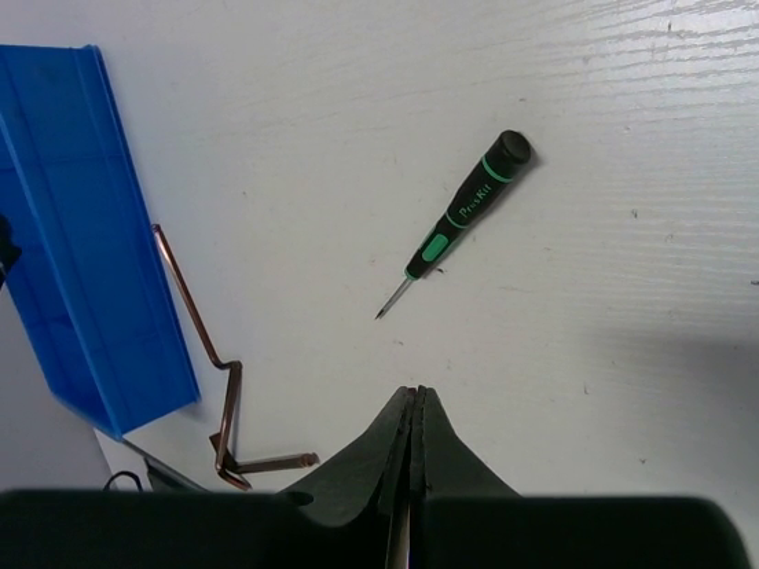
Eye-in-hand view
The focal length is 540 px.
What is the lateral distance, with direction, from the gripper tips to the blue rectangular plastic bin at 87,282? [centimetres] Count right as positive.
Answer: -29.9
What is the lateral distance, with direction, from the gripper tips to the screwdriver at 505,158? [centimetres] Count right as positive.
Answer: 3.3
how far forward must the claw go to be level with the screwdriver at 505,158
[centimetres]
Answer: 11.8
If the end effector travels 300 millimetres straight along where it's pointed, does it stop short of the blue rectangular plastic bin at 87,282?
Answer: No.
